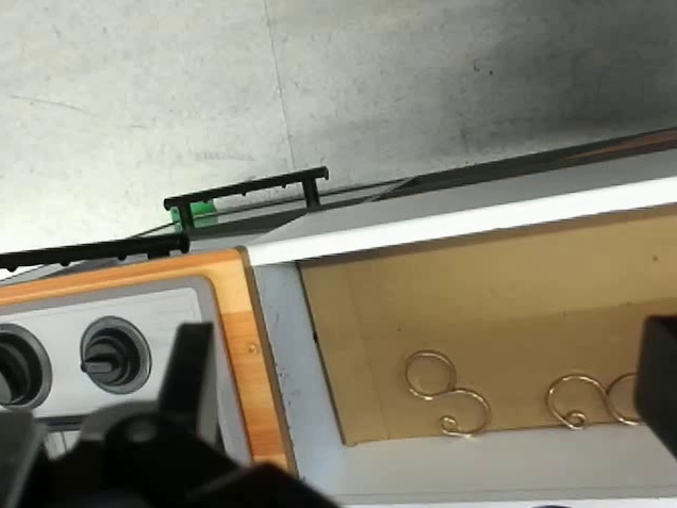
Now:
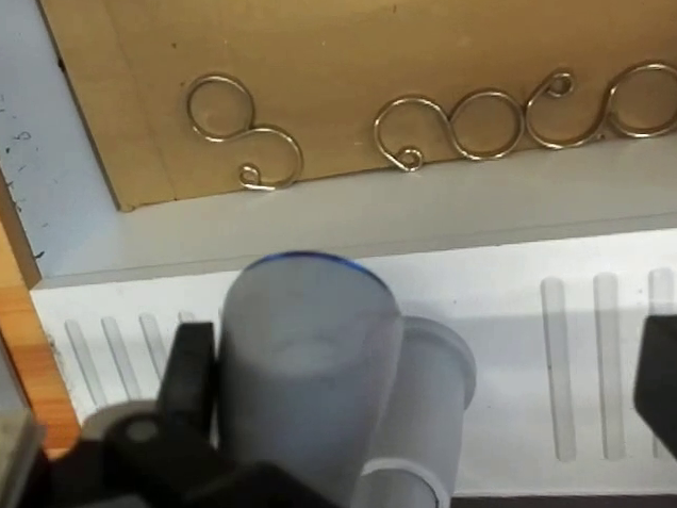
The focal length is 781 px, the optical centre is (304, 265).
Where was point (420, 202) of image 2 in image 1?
[588, 457]
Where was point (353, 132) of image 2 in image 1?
[531, 397]
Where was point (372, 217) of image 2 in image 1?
[551, 466]
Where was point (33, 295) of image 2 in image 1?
out of view
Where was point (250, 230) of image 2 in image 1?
[455, 469]
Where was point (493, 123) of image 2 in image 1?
hidden
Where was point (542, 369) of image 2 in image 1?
out of view
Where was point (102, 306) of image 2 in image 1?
out of view
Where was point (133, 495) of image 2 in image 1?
on the gripper
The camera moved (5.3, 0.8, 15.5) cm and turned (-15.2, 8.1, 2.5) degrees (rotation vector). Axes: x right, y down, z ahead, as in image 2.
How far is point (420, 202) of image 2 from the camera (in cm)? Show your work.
Same point in image 1: (588, 457)
Lens distortion: small
Corrected for the turn = (588, 457) rotated by (15.2, -8.1, -2.5) degrees = (465, 233)
Shift in x = 465 - 420 = 45 px
Pixels from centre = 465 - 304 = 161 px
Depth = (focal length * move right - pixels from centre * move ahead) / shift = (781 * 5.3 - 161 * 15.5) / 45 = (4139.3 - 2495.5) / 45 = 1643.8 / 45 = 36.5 cm
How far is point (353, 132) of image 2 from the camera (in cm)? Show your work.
Same point in image 1: (531, 397)
Lens distortion: small
Corrected for the turn = (531, 397) rotated by (15.2, -8.1, -2.5) degrees = (414, 180)
Shift in x = 414 - 353 = 61 px
Pixels from centre = 414 - 304 = 110 px
Depth = (focal length * move right - pixels from centre * move ahead) / shift = (781 * 5.3 - 110 * 15.5) / 61 = (4139.3 - 1705) / 61 = 2434.3 / 61 = 39.9 cm
